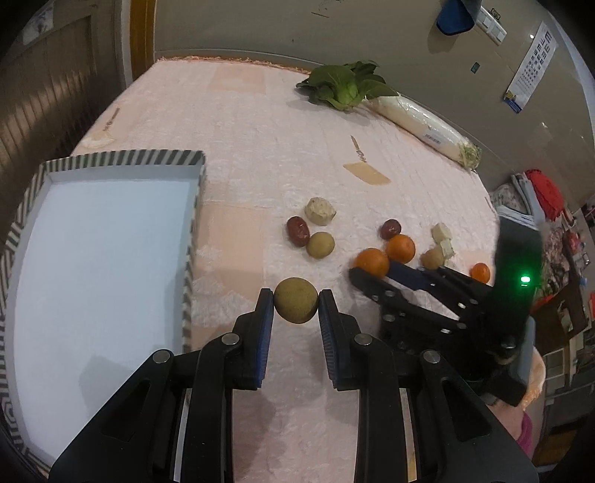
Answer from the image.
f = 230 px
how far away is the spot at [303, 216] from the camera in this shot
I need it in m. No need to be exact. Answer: The spot at [303, 216] sits about 0.23 metres away.
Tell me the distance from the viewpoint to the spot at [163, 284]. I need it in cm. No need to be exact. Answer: 16 centimetres, roughly.
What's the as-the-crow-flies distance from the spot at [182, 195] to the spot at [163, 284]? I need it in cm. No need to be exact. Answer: Around 9 centimetres.
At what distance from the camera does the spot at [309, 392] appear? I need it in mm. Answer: 155 millimetres, roughly.
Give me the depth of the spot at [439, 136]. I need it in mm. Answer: Around 381 millimetres.
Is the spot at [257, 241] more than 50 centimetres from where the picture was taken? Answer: No
